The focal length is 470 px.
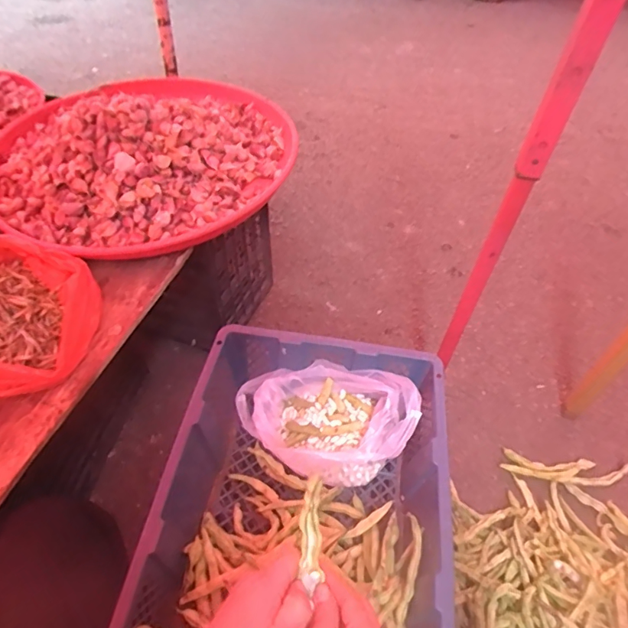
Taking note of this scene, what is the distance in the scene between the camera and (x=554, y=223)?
5.201 feet

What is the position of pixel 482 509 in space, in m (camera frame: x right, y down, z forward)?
(0.345, 0.400, 0.970)

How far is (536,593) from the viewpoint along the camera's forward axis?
813 millimetres

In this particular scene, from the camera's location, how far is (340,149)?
1.878 m

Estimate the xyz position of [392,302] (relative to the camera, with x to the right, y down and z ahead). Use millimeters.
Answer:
(227, -34, 1364)

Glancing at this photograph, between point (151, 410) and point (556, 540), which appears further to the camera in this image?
point (151, 410)

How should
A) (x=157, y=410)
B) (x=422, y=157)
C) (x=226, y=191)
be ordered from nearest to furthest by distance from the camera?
1. (x=226, y=191)
2. (x=157, y=410)
3. (x=422, y=157)

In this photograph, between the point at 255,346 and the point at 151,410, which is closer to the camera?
the point at 255,346

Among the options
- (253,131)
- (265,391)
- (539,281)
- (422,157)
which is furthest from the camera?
(422,157)

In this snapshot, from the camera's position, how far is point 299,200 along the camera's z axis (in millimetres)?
1672

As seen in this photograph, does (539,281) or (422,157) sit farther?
(422,157)

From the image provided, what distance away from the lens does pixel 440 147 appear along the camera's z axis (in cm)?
189.2

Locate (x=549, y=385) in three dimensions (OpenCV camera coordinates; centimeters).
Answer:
(59.0, 17.8, 118.6)

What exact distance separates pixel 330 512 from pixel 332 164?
1406 mm

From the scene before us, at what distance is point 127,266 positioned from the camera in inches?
31.70

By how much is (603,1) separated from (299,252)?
1.056 meters

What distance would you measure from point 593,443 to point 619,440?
2.40 inches

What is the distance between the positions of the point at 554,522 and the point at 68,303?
3.210 feet

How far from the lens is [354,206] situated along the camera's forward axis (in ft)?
5.430

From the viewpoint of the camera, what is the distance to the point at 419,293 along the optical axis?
1.388 meters

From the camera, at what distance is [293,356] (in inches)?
29.83

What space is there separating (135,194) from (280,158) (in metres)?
0.315

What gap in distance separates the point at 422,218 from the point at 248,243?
0.689 metres
